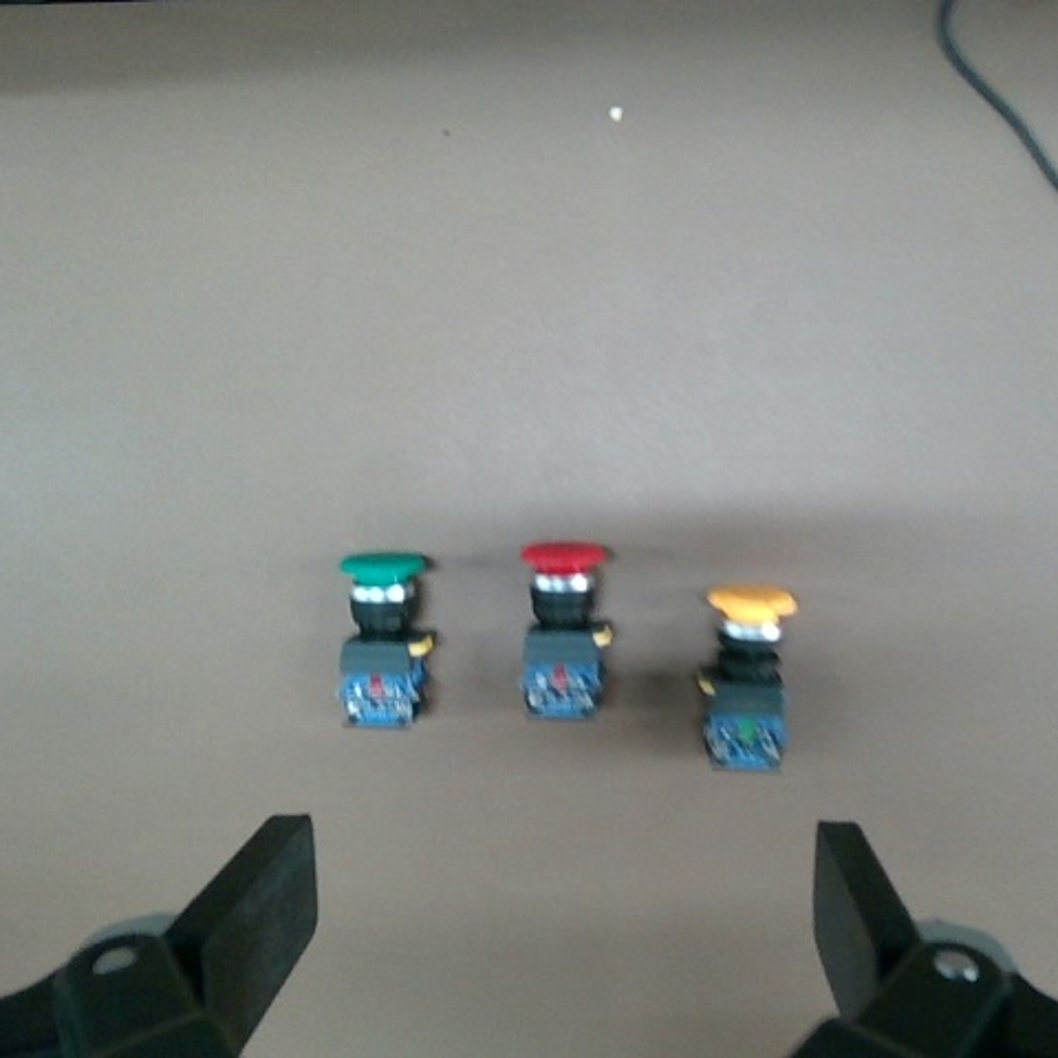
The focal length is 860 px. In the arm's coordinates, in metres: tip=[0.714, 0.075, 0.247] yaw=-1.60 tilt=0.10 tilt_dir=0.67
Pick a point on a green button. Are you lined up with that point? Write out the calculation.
Green button: pixel (384, 640)
Spot straight below the gripper: (636, 637)
Offset right in the picture ≈ -0.115 m
Offset up in the picture ≈ 0.003 m
Picture right, in the arm's axes = (cos(yaw), sin(yaw)) = (cos(-1.60), sin(-1.60)) = (-0.029, -1.000)
Picture up, in the arm's axes = (-sin(yaw), cos(yaw)) = (1.000, -0.029)
Move = offset right × picture right + offset up × picture up = -0.115 × (-0.029, -1.000) + 0.003 × (1.000, -0.029) = (0.006, 0.115) m
Goal = tip + move = (0.714, 0.075) + (0.006, 0.115) = (0.720, 0.190) m
Distance to move = √(0.006² + 0.115²) = 0.115 m
Lined up (within 0.02 m)? 0.115 ≥ 0.02, so no
